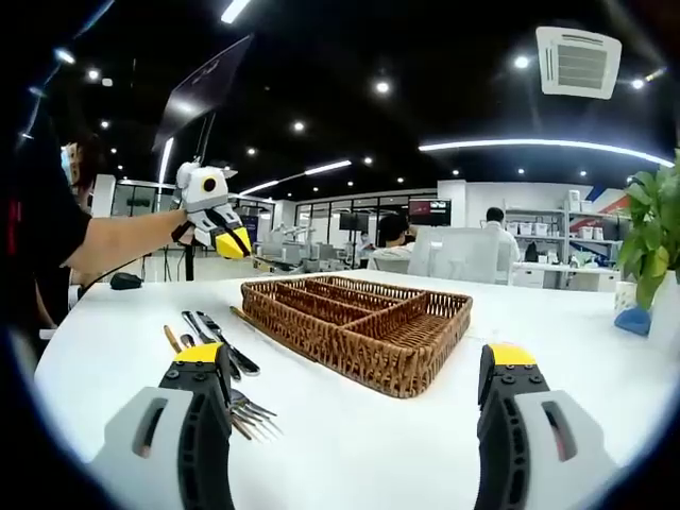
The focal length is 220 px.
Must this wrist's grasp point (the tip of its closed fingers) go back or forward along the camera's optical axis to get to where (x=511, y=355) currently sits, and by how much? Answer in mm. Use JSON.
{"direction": "back", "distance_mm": 46}

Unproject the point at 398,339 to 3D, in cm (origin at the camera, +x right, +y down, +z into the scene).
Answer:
(6.8, 12.0, 29.8)

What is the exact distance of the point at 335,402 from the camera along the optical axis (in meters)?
0.170

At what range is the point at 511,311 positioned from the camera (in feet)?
1.411

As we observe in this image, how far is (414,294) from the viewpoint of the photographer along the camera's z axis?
1.394 ft

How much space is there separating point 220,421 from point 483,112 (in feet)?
10.450

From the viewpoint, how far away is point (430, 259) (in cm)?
107.3

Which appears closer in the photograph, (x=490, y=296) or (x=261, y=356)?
(x=261, y=356)

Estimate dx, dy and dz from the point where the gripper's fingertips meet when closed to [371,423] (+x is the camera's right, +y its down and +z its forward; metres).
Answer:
(0.005, 0.081, 0.016)

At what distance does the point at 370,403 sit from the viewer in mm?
170

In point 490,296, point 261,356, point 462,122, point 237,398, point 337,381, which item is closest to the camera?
point 237,398

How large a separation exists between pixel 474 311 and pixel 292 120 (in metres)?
3.318

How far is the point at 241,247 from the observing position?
0.301m

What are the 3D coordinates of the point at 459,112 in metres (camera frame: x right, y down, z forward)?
(1.374, -1.802, 2.187)

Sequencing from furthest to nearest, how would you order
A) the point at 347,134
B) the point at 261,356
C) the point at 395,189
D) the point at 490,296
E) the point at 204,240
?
1. the point at 395,189
2. the point at 347,134
3. the point at 490,296
4. the point at 204,240
5. the point at 261,356

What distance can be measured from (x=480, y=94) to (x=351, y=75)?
1.476m

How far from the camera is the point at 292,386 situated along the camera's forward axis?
0.617ft

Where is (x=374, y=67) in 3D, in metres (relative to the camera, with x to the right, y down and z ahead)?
(0.246, -1.943, 1.732)

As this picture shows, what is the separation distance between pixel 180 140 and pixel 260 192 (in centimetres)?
240.5

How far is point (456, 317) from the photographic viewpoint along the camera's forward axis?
0.833 ft

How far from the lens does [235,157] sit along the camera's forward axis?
3715mm

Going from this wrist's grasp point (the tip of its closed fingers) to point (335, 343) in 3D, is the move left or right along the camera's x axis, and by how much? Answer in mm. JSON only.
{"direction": "left", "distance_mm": 28}

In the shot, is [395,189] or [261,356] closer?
[261,356]

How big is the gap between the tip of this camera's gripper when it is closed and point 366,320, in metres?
0.137

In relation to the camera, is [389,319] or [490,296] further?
[490,296]

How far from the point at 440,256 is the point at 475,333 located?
2.515ft

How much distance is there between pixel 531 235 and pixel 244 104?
4.812m
